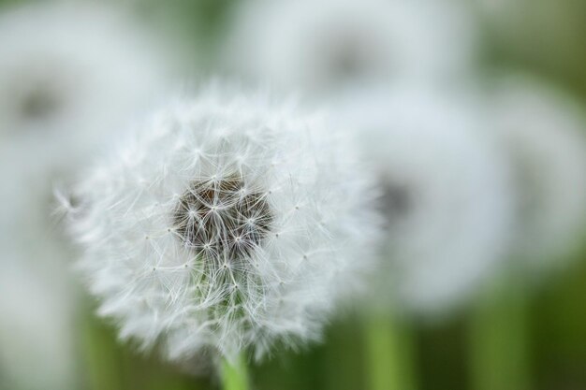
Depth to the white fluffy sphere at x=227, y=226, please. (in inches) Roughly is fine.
7 in
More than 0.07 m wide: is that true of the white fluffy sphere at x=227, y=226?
No
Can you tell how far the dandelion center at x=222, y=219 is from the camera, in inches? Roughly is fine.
7 in
